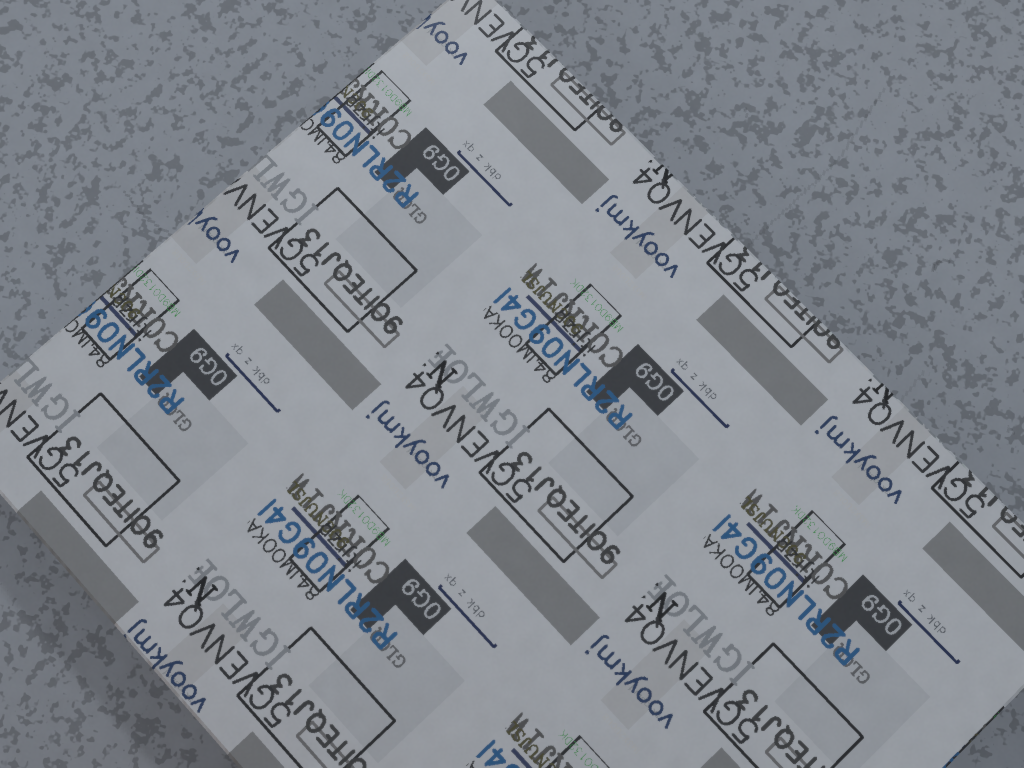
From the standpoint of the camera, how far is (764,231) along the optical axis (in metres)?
0.401

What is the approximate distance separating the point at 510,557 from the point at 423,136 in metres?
0.106

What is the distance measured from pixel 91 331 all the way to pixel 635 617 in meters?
0.146

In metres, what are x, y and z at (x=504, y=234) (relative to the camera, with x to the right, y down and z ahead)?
(-0.002, -0.036, 0.370)

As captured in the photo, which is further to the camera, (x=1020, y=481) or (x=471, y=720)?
(x=1020, y=481)

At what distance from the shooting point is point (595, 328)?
365 mm

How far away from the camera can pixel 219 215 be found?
1.214 ft

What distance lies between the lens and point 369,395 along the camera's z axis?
361 mm

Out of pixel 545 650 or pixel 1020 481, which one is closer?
pixel 545 650

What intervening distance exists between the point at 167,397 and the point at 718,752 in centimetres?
15.2

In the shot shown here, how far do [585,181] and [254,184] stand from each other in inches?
3.18

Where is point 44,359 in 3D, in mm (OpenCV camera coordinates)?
(-111, -6, 362)

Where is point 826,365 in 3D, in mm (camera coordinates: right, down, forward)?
(75, -4, 363)

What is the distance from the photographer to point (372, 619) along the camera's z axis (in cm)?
35.0

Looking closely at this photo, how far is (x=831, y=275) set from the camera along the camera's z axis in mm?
399

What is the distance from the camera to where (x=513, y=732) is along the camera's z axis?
34.5cm

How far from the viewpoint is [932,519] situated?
0.356 m

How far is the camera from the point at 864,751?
0.345 m

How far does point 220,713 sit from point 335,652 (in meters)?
0.029

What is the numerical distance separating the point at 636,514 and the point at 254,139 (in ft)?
0.477
